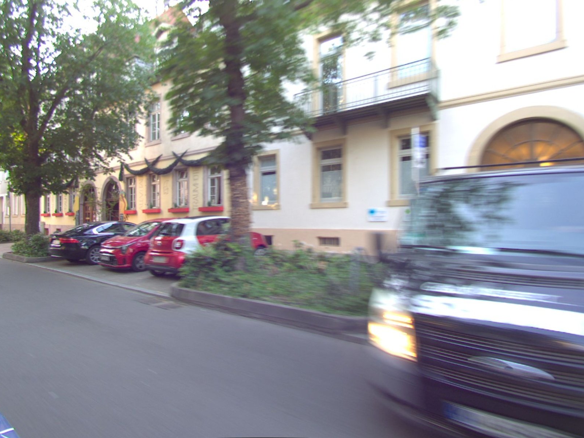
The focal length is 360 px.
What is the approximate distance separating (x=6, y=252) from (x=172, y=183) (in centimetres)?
812

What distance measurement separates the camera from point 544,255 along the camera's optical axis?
250 cm

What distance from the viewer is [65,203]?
25798 millimetres

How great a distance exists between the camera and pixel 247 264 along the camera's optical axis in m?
7.14

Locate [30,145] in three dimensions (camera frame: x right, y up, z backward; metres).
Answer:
(-9.43, 2.58, -12.50)

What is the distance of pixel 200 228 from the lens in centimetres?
899

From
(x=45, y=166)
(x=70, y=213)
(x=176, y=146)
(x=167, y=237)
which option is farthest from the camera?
(x=70, y=213)

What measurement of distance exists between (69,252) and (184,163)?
7303 mm

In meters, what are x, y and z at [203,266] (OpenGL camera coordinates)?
(-1.79, -0.95, -7.29)

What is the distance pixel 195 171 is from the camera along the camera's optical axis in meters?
16.9

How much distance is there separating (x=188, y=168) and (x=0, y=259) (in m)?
8.54

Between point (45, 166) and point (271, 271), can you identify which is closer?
point (271, 271)

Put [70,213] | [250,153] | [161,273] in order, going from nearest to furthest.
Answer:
[250,153] < [161,273] < [70,213]

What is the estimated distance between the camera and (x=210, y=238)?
9.16m

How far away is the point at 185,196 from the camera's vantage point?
1798cm

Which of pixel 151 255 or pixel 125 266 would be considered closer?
pixel 151 255

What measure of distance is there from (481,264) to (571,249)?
0.53 m

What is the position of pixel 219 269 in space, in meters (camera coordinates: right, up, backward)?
(-1.45, -0.98, -7.17)

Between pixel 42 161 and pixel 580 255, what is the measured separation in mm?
15438

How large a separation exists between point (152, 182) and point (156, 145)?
199 cm

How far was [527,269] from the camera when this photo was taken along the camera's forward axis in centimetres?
235

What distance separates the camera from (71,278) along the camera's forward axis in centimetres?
941

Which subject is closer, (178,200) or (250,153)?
(250,153)
